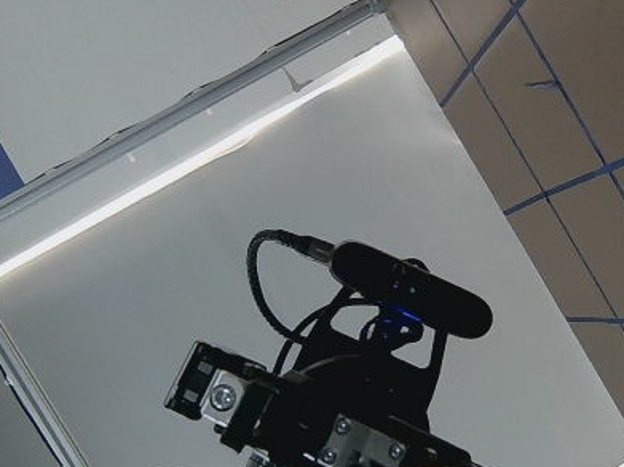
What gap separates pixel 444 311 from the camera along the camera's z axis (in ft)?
1.16

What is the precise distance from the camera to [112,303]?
2326mm

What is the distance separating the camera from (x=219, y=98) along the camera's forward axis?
1462mm

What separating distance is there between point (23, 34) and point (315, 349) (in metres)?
2.38

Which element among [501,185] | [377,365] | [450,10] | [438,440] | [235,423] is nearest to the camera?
[235,423]

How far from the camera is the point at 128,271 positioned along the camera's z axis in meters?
2.33

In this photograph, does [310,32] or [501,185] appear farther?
[310,32]

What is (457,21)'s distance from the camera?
115.1 cm

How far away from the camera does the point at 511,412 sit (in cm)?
233.6

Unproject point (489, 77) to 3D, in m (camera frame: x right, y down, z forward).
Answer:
(0.276, -0.244, 1.147)

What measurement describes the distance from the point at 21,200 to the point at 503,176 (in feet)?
2.93

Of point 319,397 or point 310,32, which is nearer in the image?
point 319,397

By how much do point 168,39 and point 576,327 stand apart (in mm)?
1690

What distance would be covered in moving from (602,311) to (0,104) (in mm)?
2018

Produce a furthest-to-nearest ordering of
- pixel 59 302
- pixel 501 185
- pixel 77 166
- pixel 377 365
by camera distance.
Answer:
pixel 59 302 > pixel 77 166 > pixel 501 185 > pixel 377 365

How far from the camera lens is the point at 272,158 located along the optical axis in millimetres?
2346

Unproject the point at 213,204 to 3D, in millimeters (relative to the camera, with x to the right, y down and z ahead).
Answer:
(-304, -87, 2339)

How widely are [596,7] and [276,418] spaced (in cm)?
67.8

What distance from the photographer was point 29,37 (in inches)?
97.88

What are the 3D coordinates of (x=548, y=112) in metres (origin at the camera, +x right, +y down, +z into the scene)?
(0.330, -0.170, 1.016)

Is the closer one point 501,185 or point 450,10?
point 450,10

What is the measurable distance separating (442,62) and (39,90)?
1621mm

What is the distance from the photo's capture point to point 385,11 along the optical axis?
145.2cm
